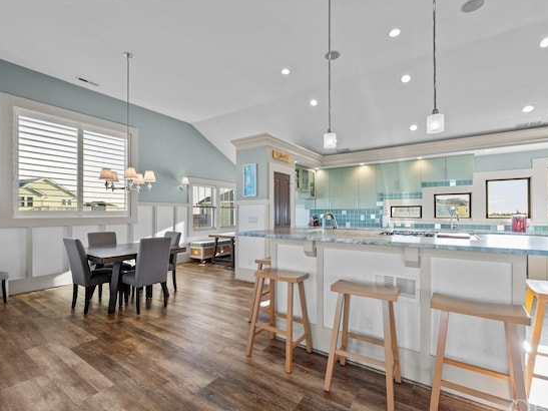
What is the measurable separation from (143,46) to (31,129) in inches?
93.9

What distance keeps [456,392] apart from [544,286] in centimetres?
98

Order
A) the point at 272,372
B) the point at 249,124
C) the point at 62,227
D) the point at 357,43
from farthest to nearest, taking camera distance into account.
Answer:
the point at 249,124, the point at 62,227, the point at 357,43, the point at 272,372

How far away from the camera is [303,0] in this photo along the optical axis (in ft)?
8.47

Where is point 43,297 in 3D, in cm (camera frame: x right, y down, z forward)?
(-330, 131, 382)

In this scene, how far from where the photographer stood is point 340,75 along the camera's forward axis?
3932mm

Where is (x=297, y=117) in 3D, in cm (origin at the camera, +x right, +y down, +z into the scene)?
(44, -167, 513)

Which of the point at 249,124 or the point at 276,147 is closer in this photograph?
the point at 276,147

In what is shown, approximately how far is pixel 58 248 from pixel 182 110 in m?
3.39

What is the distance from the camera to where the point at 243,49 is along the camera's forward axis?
342 centimetres

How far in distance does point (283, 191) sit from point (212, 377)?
346 centimetres

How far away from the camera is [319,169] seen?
20.8 ft

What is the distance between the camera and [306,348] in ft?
7.72

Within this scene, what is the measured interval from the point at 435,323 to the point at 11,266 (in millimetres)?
5394

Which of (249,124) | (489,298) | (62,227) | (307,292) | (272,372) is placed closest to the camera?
(489,298)

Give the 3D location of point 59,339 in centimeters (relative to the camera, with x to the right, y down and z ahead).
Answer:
(-204, 127, 254)

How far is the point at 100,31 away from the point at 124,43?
0.88ft

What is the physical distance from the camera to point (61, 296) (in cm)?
388

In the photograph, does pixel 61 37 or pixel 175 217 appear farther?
pixel 175 217

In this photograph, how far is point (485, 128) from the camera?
4.48m

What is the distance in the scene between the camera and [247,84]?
436cm

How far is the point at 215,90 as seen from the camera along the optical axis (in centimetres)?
465

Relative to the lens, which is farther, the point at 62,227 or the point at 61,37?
the point at 62,227
